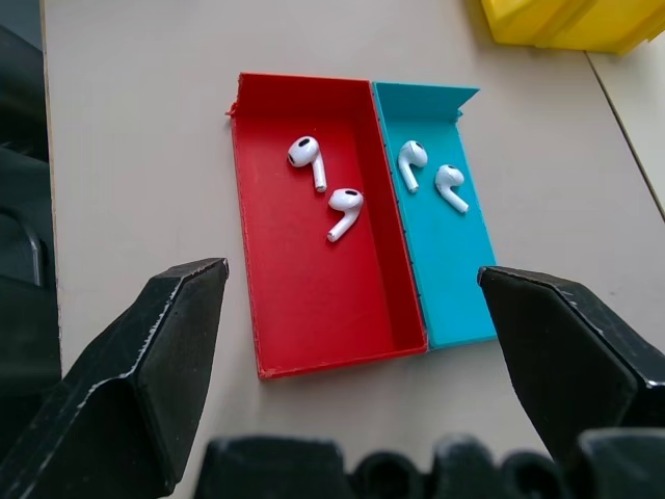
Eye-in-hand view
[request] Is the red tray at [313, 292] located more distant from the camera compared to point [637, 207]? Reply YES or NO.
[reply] NO.
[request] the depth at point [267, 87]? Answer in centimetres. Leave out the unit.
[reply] 21.4
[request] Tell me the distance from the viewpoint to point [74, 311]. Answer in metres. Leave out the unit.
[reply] 0.179
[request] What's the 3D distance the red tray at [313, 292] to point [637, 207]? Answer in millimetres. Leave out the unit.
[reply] 257
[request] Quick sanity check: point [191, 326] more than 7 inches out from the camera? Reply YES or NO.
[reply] NO.
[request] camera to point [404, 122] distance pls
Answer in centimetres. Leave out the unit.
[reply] 25.8
